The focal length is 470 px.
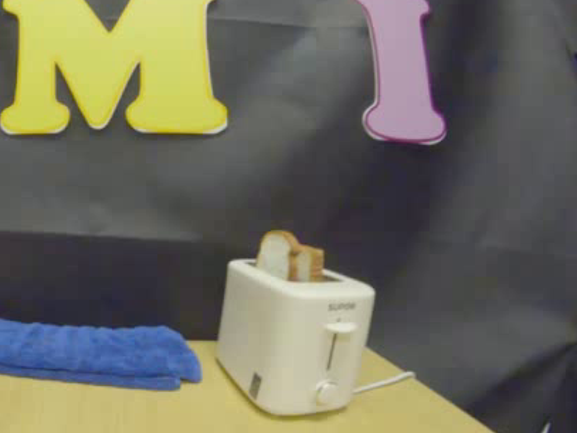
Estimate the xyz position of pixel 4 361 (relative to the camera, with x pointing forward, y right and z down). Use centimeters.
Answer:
(48.5, -36.0, 22.3)

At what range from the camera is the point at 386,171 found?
72.2 cm

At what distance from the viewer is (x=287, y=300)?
0.488 metres

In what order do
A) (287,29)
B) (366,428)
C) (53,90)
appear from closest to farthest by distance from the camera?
(366,428) → (53,90) → (287,29)

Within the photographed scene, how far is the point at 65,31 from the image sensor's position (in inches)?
25.59

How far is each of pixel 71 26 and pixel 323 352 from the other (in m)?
0.677

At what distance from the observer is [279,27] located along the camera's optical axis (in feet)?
2.329

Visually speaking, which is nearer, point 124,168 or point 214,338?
point 124,168

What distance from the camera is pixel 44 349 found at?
54.2 cm

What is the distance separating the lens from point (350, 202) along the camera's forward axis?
728mm

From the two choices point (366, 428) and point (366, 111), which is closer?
point (366, 428)

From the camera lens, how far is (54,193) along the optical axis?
638 mm

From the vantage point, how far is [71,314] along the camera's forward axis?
0.656 m

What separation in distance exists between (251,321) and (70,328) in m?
0.315

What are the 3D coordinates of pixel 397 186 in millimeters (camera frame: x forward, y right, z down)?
(728, 183, -54)

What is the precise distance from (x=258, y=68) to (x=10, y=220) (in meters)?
0.491

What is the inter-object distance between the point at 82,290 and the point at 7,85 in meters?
0.419

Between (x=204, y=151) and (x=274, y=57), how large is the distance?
212mm

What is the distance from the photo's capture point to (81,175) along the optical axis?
2.128ft

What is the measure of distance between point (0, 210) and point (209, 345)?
426 mm

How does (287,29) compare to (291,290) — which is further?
(287,29)

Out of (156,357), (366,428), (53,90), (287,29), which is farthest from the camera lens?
(287,29)

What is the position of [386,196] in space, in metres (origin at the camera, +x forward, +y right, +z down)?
(0.729, 0.163, -0.037)
